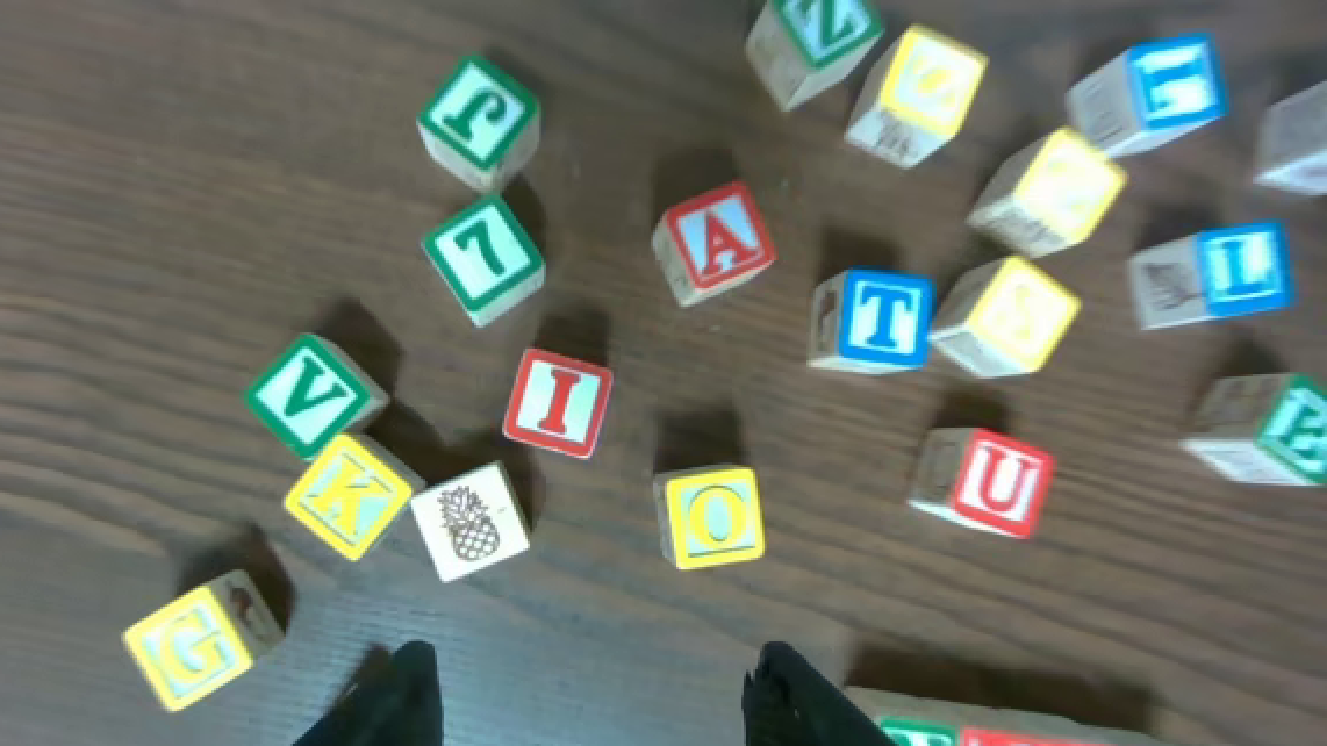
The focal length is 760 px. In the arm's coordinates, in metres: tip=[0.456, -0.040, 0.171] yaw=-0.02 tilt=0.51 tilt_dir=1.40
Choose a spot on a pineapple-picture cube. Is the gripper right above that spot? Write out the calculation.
Pineapple-picture cube: at (468, 510)
Where the gripper would land: (542, 538)
Offset right in the image ≈ -0.025 m
Offset up in the image ≈ 0.011 m
Image right, in the arm's axes = (cos(yaw), sin(yaw)) = (cos(-0.02), sin(-0.02)) = (1.000, -0.020)
Image up, in the arm's axes = (-sin(yaw), cos(yaw)) = (0.020, 1.000)
Move = offset right * image right + offset up * image up = -0.025 * (1.000, -0.020) + 0.011 * (0.020, 1.000) = (-0.025, 0.011) m
Target = tip + move = (0.456, -0.040) + (-0.025, 0.011) = (0.431, -0.029) m
Distance to move = sqrt((-0.025)^2 + 0.011^2) = 0.027 m
Lined up (within 0.02 m)? 0.027 >= 0.02, so no
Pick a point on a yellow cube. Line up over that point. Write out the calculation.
Yellow cube: at (1005, 317)
Where the gripper would land: (542, 538)
Offset right in the image ≈ 0.154 m
Offset up in the image ≈ 0.077 m
Image right, in the arm's axes = (cos(yaw), sin(yaw)) = (cos(-0.02), sin(-0.02)) = (1.000, -0.020)
Image up, in the arm's axes = (-sin(yaw), cos(yaw)) = (0.020, 1.000)
Move = offset right * image right + offset up * image up = 0.154 * (1.000, -0.020) + 0.077 * (0.020, 1.000) = (0.156, 0.074) m
Target = tip + move = (0.456, -0.040) + (0.156, 0.074) = (0.612, 0.034) m
Distance to move = sqrt(0.156^2 + 0.074^2) = 0.173 m
Already lined up (within 0.02 m)? 0.173 >= 0.02, so no
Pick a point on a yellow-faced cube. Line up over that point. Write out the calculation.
Yellow-faced cube: at (709, 519)
Where the gripper would land: (542, 538)
Offset right in the image ≈ 0.053 m
Offset up in the image ≈ 0.009 m
Image right, in the arm's axes = (cos(yaw), sin(yaw)) = (cos(-0.02), sin(-0.02)) = (1.000, -0.020)
Image up, in the arm's axes = (-sin(yaw), cos(yaw)) = (0.020, 1.000)
Move = offset right * image right + offset up * image up = 0.053 * (1.000, -0.020) + 0.009 * (0.020, 1.000) = (0.053, 0.008) m
Target = tip + move = (0.456, -0.040) + (0.053, 0.008) = (0.509, -0.032) m
Distance to move = sqrt(0.053^2 + 0.008^2) = 0.054 m
Already lined up (within 0.02 m)? 0.054 >= 0.02, so no
